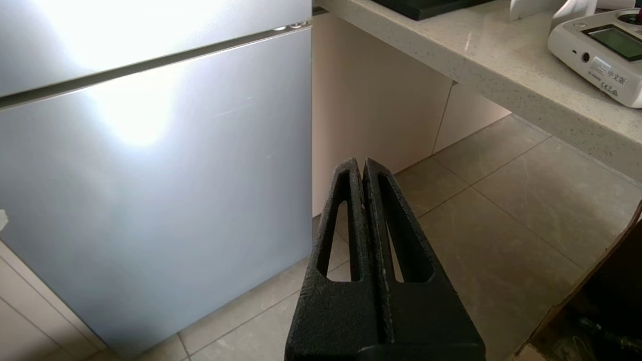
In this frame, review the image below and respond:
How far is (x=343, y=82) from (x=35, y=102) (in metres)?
0.636

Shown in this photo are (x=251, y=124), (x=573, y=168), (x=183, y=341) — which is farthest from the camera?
(x=573, y=168)

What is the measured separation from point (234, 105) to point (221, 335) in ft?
2.288

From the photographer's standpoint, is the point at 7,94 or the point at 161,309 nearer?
the point at 7,94

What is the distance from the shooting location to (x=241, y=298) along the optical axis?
1146 millimetres

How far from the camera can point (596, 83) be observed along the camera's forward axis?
0.445m

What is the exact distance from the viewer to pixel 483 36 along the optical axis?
1.825ft

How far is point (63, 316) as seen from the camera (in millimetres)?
882

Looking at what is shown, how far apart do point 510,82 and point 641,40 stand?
0.155 metres

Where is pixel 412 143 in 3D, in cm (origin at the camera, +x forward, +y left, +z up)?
(131.9, -32.5, 13.2)

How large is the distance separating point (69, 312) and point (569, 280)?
1.447 m

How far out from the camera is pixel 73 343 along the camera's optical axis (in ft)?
3.114

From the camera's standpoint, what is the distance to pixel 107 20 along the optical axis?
511mm

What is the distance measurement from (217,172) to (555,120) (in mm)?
610

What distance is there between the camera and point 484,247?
1.278 meters

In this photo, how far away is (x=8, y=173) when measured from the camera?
1.829ft

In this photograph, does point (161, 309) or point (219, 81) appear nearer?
point (219, 81)

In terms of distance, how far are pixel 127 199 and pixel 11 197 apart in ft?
0.540

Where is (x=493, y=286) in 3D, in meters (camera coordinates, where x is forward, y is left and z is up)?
(1.177, -0.554, -0.342)

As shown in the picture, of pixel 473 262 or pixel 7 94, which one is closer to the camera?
pixel 7 94

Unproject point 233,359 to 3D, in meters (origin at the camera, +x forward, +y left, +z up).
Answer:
(1.023, 0.242, -0.494)

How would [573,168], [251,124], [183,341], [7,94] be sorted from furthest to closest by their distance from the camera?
[573,168] > [183,341] > [251,124] > [7,94]

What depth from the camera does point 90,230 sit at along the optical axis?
2.271 ft
